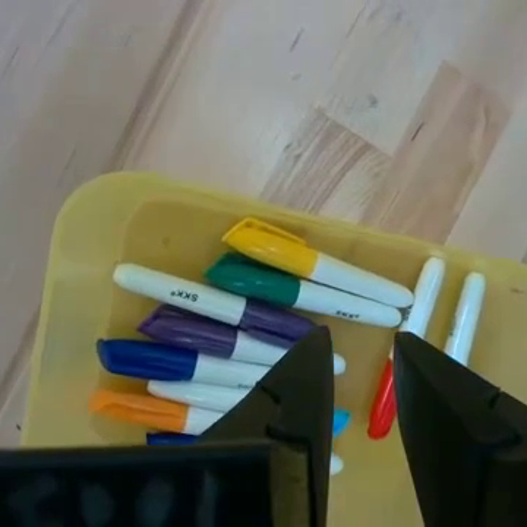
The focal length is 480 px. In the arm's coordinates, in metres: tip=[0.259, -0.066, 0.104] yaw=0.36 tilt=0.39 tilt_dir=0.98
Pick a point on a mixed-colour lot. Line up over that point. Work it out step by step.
Mixed-colour lot: pixel (249, 316)
Where the gripper would land: (284, 290)
Error right in the image ≈ -0.013 m
Error up in the image ≈ -0.010 m
Image right, in the arm's axes = (cos(yaw), sin(yaw)) = (cos(0.36), sin(0.36)) = (0.936, 0.352)
Image up, in the arm's axes = (-sin(yaw), cos(yaw)) = (-0.352, 0.936)
Move = error right × image right + error up × image up = -0.013 × (0.936, 0.352) + (-0.010) × (-0.352, 0.936) = (-0.009, -0.014) m
Goal = tip + move = (0.259, -0.066) + (-0.009, -0.014) = (0.250, -0.080) m
Distance to move = √((-0.009)² + (-0.014)²) = 0.017 m
Lined up before moving (within 0.02 m)? 0.017 < 0.02, so yes
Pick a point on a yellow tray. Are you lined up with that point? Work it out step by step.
Yellow tray: pixel (104, 220)
Where the gripper would land: (284, 290)
Error right in the image ≈ -0.066 m
Error up in the image ≈ 0.028 m
Image right, in the arm's axes = (cos(yaw), sin(yaw)) = (cos(0.36), sin(0.36)) = (0.936, 0.352)
Image up, in the arm's axes = (-sin(yaw), cos(yaw)) = (-0.352, 0.936)
Move = error right × image right + error up × image up = -0.066 × (0.936, 0.352) + 0.028 × (-0.352, 0.936) = (-0.072, 0.003) m
Goal = tip + move = (0.259, -0.066) + (-0.072, 0.003) = (0.187, -0.063) m
Distance to move = √((-0.072)² + 0.003²) = 0.072 m
Lined up (within 0.02 m)? 0.072 ≥ 0.02, so no
